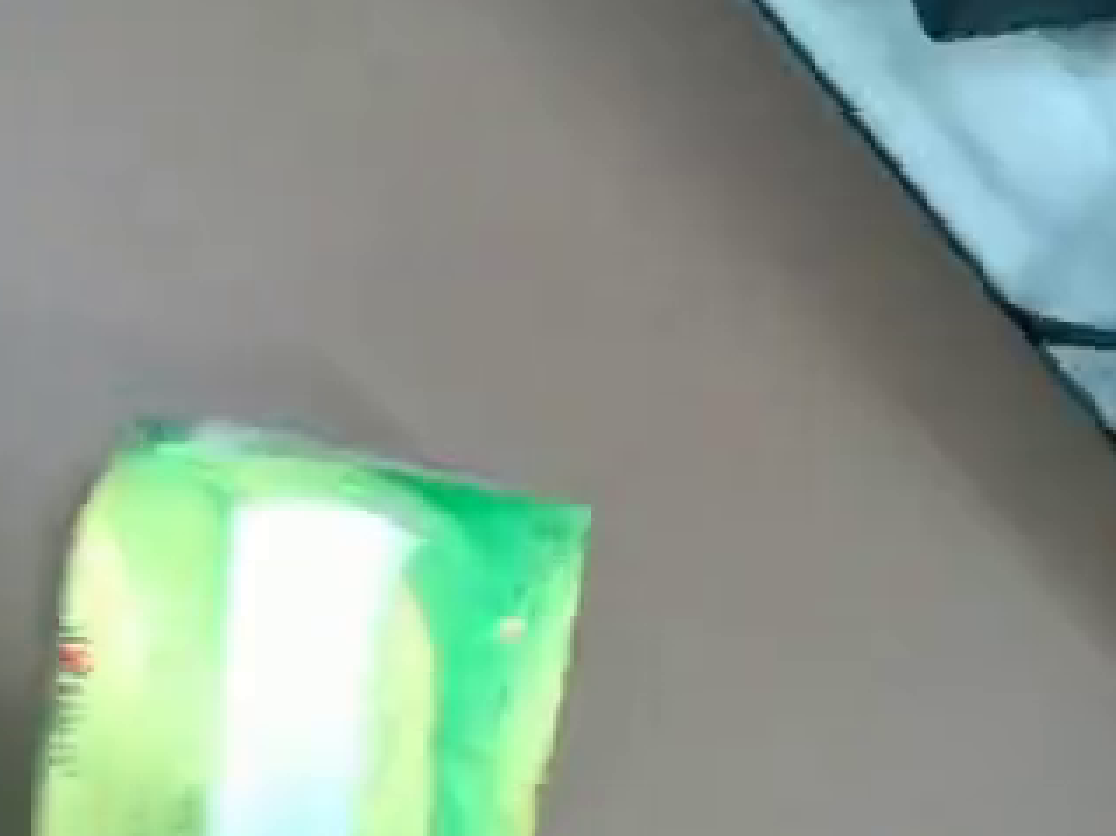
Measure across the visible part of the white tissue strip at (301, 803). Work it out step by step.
Actual size ≈ 3.0 cm
Opposite edges: (213, 793), (355, 809)
Size in pixels = √((355 - 213)² + (809 - 793)²) = 143 px
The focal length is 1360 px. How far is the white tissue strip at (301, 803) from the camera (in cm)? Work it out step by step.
Distance = focal length · actual size / size in pixels = 1360 · 3.0 / 143 = 28.5 cm
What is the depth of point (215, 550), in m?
0.28
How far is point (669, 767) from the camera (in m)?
0.38
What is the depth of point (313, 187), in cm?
33.8
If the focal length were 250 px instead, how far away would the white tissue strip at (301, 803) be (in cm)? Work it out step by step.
Distance = focal length · actual size / size in pixels = 250 · 3.0 / 143 = 5.2 cm
